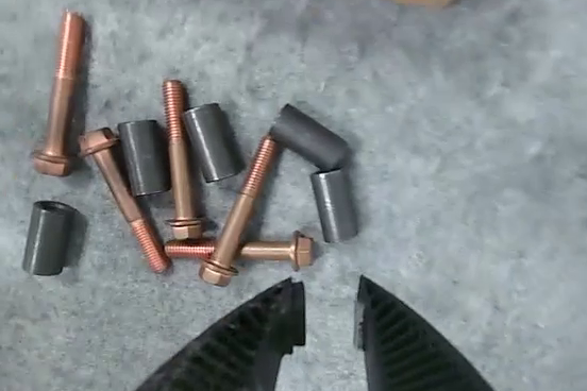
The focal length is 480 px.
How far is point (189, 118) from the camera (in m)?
0.219
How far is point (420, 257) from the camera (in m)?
0.245
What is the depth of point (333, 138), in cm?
22.1
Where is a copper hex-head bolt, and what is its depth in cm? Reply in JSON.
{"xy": [216, 270], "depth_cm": 23.0}
